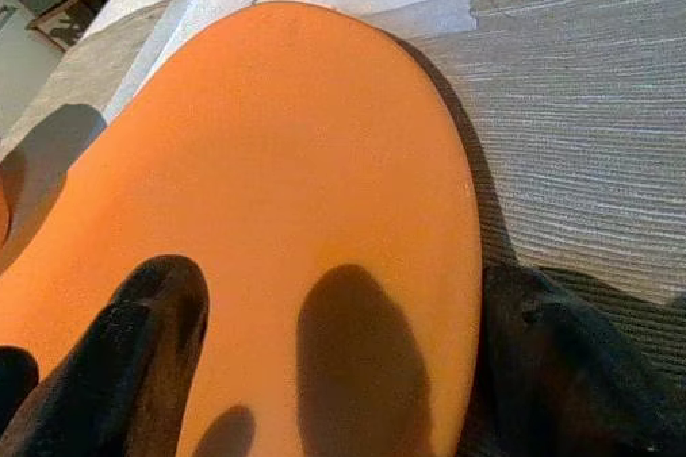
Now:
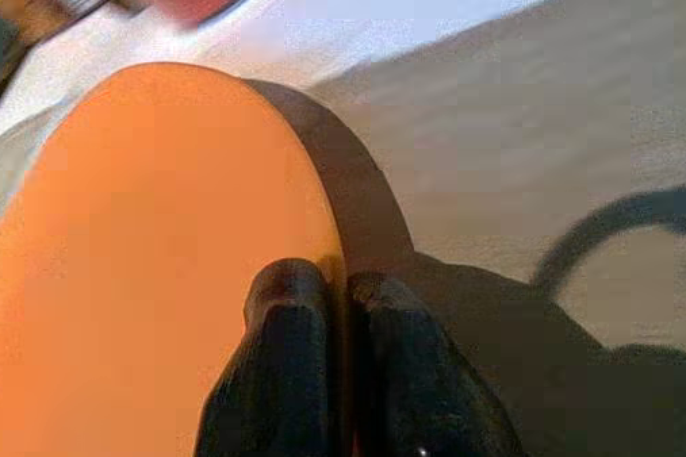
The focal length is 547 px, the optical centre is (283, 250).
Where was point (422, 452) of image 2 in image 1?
on the gripper
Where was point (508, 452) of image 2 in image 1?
on the gripper
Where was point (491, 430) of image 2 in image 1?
on the gripper
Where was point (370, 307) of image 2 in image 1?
on the gripper
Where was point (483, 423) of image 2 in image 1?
on the gripper
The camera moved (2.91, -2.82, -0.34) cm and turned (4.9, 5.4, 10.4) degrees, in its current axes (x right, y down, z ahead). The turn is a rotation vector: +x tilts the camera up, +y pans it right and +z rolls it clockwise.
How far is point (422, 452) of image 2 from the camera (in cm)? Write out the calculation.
Same point in image 1: it moves with the camera, so can't triangulate
Estimated depth ≈ 6.1 cm
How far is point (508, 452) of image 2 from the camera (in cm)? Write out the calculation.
Same point in image 1: it moves with the camera, so can't triangulate
Estimated depth ≈ 6.1 cm
